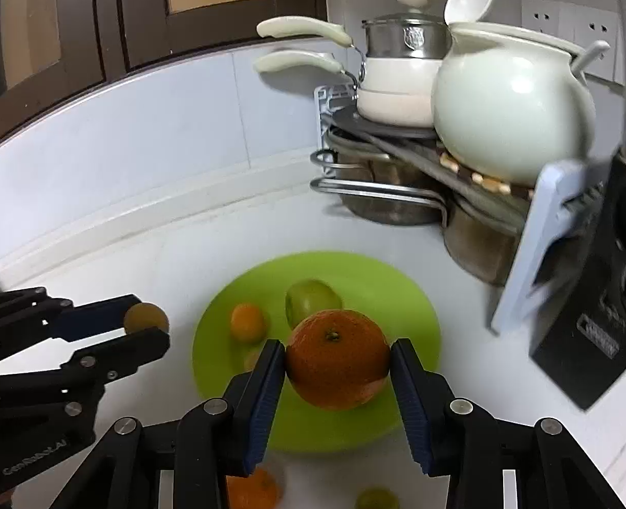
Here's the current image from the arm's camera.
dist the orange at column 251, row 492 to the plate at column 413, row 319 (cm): 19.8
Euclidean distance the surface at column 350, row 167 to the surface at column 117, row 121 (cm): 36.4
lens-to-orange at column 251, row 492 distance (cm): 15.1
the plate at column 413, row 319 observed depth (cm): 27.1
